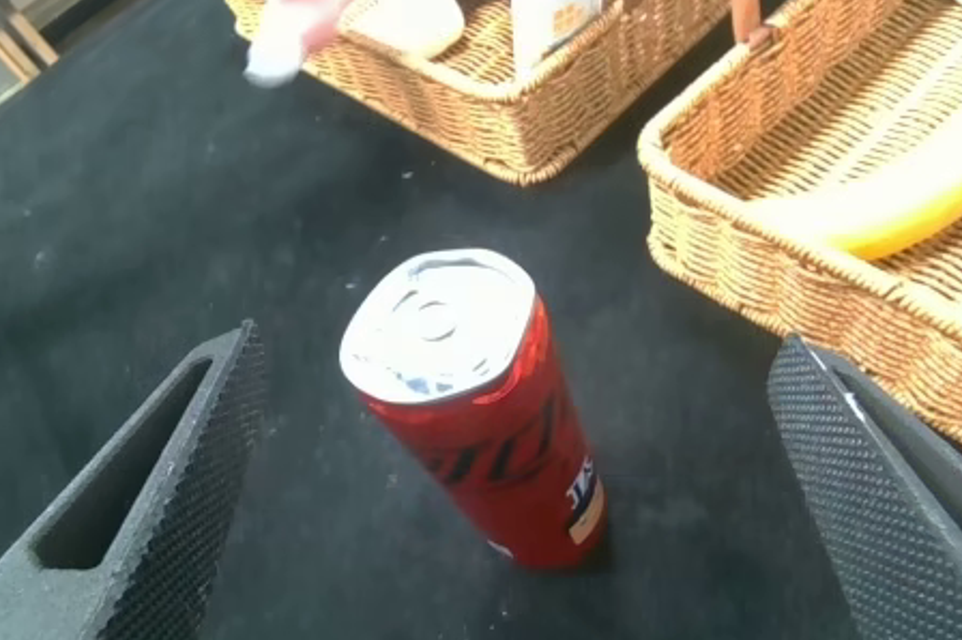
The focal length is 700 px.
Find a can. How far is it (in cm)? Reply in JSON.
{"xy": [449, 351], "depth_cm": 19.0}
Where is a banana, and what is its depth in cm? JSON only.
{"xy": [883, 211], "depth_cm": 29.8}
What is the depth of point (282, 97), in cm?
55.4
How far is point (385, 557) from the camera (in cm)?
32.3
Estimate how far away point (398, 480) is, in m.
0.34
